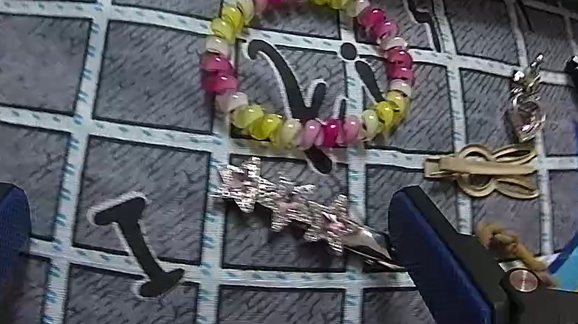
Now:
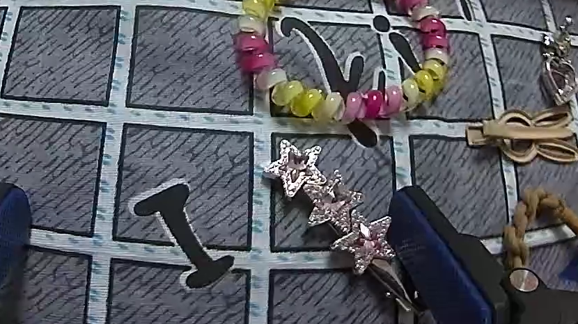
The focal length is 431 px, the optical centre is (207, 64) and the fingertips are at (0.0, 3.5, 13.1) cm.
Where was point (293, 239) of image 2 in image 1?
[243, 257]
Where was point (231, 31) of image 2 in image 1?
[198, 50]
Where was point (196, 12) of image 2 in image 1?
[165, 29]
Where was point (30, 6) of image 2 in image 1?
[7, 12]
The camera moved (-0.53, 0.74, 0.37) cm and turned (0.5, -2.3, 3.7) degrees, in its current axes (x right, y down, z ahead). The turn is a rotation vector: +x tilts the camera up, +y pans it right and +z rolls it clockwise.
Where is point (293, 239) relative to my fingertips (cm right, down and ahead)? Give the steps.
Match in image 1: (243, 257)
Lens distortion: too large to triangulate
Estimated depth: about 10.9 cm
Right of the camera: about 2.4 cm
Down from the camera: about 4.8 cm
From the fingertips = (right, down, depth) - fingertips = (2.4, 4.8, 10.9) - (0.0, 3.5, 13.1) = (2.4, 1.3, -2.2) cm
Between the fingers? maybe
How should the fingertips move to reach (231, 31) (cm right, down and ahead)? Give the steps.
Match in image 1: (198, 50)
Lens distortion: small
Without the rotation = (198, 50) rotated by (-0.5, 2.3, -3.7) degrees = (215, 54)
Parallax in y = 54 - 31 = 23 px
Pixels from centre = 54 - 64 = -10 px
Depth = (focal length * move down - pixels from centre * move ahead) / parallax = (431 * 0.74 - (-10) * 0.37) / 23 = (318.94 - (-3.7)) / 23 = 322.64 / 23 = 14.0 cm
Right of the camera = (x - centre x) * depth / focal length = (231 - 207) * 14.0 / 431 = 0.8 cm
Down from the camera = (y - centre y) * depth / focal length = (31 - 64) * 14.0 / 431 = -1.1 cm
From the fingertips = (right, down, depth) - fingertips = (0.8, -1.1, 14.0) - (0.0, 3.5, 13.1) = (0.8, -4.6, 0.9) cm
Between the fingers? no
